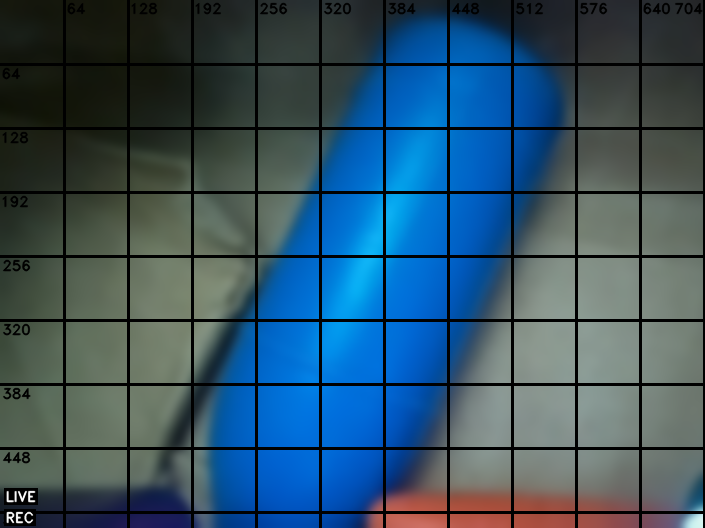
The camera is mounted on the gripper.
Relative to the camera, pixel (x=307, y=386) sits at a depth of 8.2 cm.
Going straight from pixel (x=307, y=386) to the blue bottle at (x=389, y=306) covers 1.6 cm.
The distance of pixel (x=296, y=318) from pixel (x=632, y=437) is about 6.4 cm.
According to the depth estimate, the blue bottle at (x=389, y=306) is 8.4 cm from the camera.
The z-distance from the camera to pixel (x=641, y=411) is 10.2 cm.
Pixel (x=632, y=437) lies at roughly 10.1 cm from the camera.
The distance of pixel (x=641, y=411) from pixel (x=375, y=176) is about 6.4 cm.
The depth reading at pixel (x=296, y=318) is 8.5 cm.
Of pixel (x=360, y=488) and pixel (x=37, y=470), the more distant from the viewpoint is pixel (x=37, y=470).
